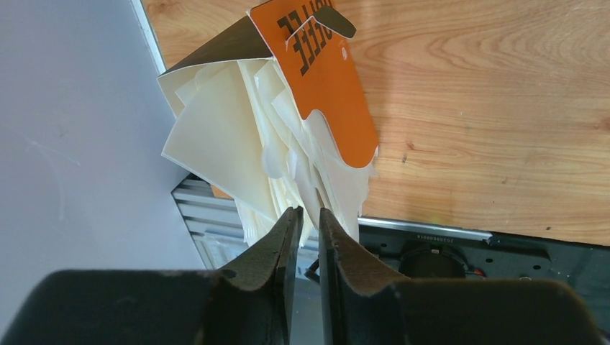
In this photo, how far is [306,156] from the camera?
15.2 centimetres

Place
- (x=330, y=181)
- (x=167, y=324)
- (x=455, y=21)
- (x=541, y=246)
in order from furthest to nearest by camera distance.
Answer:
(x=541, y=246)
(x=455, y=21)
(x=330, y=181)
(x=167, y=324)

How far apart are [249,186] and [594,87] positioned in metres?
0.226

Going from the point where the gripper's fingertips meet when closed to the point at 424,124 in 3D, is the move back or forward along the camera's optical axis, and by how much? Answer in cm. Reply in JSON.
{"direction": "forward", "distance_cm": 9.6}

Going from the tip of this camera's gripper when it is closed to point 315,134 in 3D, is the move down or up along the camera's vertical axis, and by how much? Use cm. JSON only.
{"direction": "up", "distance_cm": 3.7}

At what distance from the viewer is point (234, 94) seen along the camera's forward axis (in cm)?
14.3

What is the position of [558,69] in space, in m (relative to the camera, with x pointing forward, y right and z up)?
(0.197, 0.159, 0.068)

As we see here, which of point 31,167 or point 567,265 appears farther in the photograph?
point 567,265

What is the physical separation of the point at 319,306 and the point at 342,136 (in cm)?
35.6

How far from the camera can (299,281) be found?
17.03 inches

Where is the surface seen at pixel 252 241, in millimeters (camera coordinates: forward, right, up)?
(198, -37, -42)

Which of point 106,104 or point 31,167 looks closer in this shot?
point 31,167

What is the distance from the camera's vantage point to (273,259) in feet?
0.276

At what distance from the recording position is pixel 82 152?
27.4cm

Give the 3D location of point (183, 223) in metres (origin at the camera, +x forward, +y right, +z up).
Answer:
(0.422, -0.172, -0.066)

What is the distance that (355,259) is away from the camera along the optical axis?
0.276ft

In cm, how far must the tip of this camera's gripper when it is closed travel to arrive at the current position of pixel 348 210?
4.0

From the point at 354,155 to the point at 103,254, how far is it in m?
0.276

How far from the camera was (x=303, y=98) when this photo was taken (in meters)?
0.134

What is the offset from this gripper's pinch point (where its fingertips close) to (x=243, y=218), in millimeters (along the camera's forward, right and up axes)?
(39, -39, -9)

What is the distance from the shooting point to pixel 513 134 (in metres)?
0.230

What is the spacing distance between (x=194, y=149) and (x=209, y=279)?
108mm

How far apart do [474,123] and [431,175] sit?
0.188 ft

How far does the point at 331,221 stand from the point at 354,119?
10.3 cm

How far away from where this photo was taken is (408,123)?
0.249m

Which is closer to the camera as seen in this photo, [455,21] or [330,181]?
[330,181]

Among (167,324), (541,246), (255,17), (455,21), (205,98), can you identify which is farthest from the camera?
(541,246)
